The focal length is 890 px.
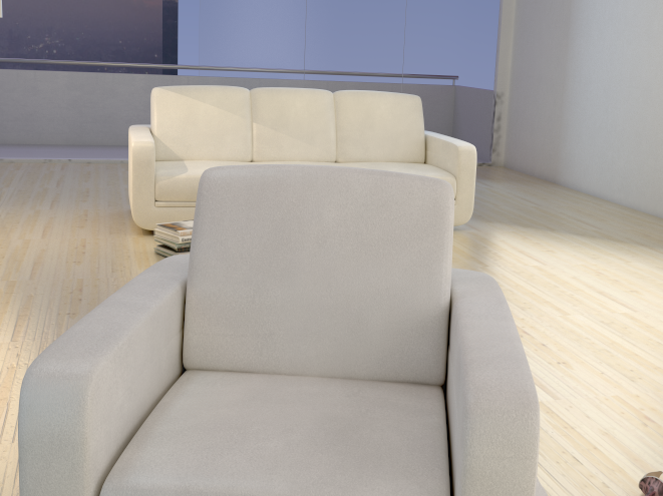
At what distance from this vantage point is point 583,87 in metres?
7.57

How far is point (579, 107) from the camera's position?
764cm

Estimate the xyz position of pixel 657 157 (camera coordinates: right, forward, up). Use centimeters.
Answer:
(245, 656, 68)

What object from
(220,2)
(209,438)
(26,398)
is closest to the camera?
(26,398)

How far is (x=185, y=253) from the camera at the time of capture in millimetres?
4735

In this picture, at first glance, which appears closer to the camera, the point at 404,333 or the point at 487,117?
the point at 404,333

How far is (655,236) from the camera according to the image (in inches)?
230

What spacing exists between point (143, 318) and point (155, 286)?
23 cm

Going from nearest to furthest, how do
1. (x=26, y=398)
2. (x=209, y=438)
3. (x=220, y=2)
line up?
1. (x=26, y=398)
2. (x=209, y=438)
3. (x=220, y=2)

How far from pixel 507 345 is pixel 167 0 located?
48.2 feet

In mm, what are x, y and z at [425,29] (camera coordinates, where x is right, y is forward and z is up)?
(932, 8678, 2163)

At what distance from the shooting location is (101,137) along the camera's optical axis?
9238 millimetres

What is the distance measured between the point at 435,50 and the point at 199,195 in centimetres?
696

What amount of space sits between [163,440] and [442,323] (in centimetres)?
69

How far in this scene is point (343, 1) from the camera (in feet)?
27.6

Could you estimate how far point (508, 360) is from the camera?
1.69 meters

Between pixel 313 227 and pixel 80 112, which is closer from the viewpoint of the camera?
pixel 313 227

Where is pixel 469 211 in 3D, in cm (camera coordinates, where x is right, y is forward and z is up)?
(90, 576, 24)

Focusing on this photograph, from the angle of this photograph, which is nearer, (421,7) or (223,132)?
(223,132)

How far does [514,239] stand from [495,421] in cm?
415

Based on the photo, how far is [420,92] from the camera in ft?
28.9

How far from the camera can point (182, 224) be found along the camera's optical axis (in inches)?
191

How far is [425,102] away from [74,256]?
492 cm
